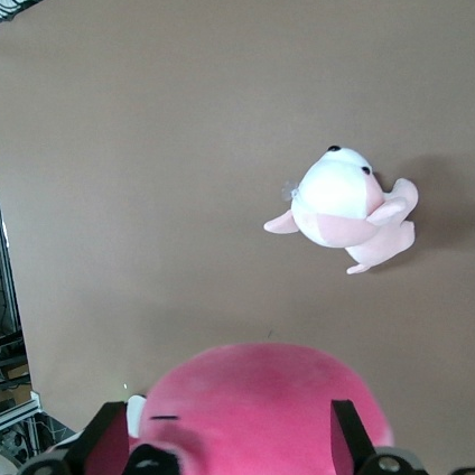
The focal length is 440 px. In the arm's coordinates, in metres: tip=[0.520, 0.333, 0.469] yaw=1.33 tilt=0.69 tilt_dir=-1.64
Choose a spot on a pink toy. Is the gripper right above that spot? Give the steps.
Pink toy: at (255, 422)
Going straight down, the gripper lands at: (280, 380)
Offset right in the picture ≈ 0.002 m
Offset up in the picture ≈ -0.009 m
Picture right, in the arm's axes = (cos(yaw), sin(yaw)) = (cos(1.33), sin(1.33)) = (0.238, 0.971)
Picture up, in the arm's axes = (-sin(yaw), cos(yaw)) = (-0.971, 0.238)
Move = offset right · picture right + offset up · picture up = 0.002 · (0.238, 0.971) + (-0.009) · (-0.971, 0.238) = (0.009, 0.000) m
Goal = tip + move = (0.520, 0.333) + (0.009, 0.000) = (0.529, 0.333) m
Length of the move = √(0.009² + 0.000²) = 0.009 m
Lined up (within 0.02 m)? 0.009 < 0.02, so yes
